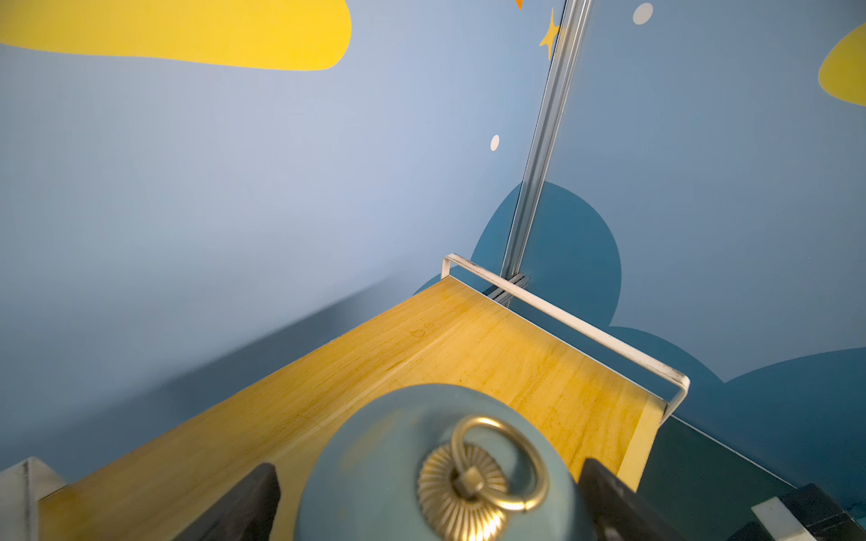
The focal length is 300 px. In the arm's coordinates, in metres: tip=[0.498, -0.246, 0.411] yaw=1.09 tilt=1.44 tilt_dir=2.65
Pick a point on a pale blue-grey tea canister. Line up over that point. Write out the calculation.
Pale blue-grey tea canister: pixel (375, 468)
Spot straight below the gripper: (427, 466)
Gap right in the image ≈ -0.014 m
Gap up in the image ≈ -0.007 m
Image right, in the arm's axes = (cos(yaw), sin(yaw)) = (cos(1.09), sin(1.09)) = (0.462, 0.887)
Image up, in the arm's axes = (-sin(yaw), cos(yaw)) = (-0.887, 0.462)
Move = gap right × image right + gap up × image up = -0.014 × (0.462, 0.887) + (-0.007) × (-0.887, 0.462) = (0.000, -0.016) m
Target = tip + move = (0.498, -0.246) + (0.000, -0.016) = (0.498, -0.262) m
Distance to move = √(0.000² + (-0.016)²) = 0.016 m
Lined up already (within 0.02 m)? 0.016 < 0.02, so yes
